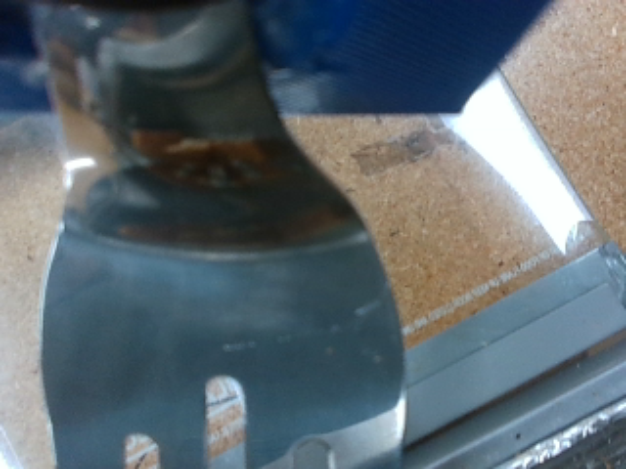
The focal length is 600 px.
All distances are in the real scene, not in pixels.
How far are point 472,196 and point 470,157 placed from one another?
16 millimetres

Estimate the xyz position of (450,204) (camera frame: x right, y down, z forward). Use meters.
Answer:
(0.051, -0.011, 0.239)

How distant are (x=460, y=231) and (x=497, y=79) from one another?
0.06 metres

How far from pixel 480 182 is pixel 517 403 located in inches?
3.95

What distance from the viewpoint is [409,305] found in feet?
0.79

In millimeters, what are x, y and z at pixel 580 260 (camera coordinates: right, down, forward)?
(74, 8, 174)

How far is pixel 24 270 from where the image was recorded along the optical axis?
24.7 cm

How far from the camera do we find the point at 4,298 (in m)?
0.25

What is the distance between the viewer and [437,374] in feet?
0.57

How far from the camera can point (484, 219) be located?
23.9 centimetres

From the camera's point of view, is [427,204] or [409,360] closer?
[409,360]

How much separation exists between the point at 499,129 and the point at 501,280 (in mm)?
60

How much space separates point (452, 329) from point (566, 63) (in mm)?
126

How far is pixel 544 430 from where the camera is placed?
0.515 ft

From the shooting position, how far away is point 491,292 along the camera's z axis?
240 mm

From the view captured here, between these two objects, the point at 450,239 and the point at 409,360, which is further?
the point at 450,239

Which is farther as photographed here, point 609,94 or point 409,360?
point 609,94

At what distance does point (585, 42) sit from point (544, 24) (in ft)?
0.06

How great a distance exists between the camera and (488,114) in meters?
0.24

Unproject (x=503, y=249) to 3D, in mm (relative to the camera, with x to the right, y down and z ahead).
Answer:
(72, 7, 239)

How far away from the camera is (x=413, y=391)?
173mm
